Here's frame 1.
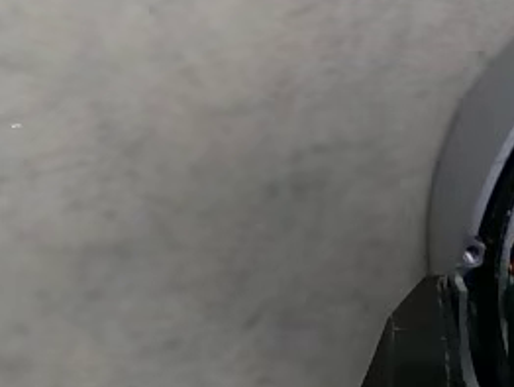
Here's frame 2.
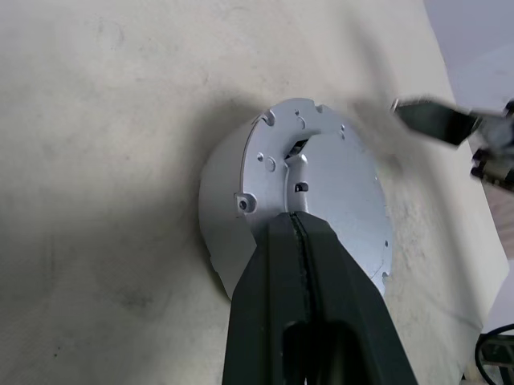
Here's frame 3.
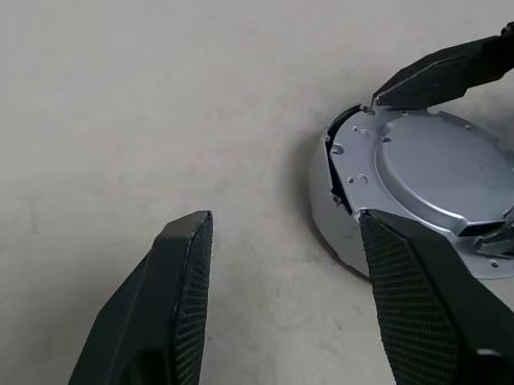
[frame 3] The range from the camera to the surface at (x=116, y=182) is 17.0 centimetres.
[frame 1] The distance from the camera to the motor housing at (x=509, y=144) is 9.2 centimetres.
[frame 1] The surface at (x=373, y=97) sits 11.5 centimetres from the camera.
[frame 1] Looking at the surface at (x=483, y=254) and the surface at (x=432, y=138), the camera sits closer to the surface at (x=483, y=254).
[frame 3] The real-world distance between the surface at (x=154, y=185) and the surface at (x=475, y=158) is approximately 13.5 centimetres.
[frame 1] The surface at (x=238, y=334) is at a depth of 11.6 centimetres.
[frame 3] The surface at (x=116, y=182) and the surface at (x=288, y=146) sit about 8.0 centimetres from each other.
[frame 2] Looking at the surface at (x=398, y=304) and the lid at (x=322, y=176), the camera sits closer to the lid at (x=322, y=176).
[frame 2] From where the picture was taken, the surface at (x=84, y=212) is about 9.9 centimetres away.
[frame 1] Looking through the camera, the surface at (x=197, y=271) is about 11.3 centimetres away.
